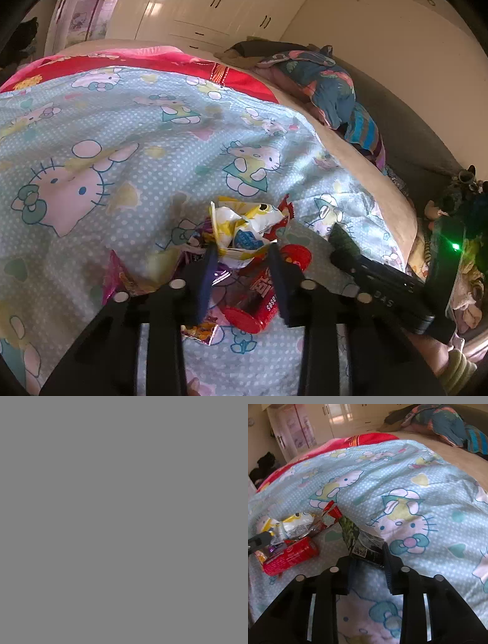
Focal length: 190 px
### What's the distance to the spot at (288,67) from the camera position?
about 42.8 inches

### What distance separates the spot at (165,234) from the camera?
about 5.7 inches

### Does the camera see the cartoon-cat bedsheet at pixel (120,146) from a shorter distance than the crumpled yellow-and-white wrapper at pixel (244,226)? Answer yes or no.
no

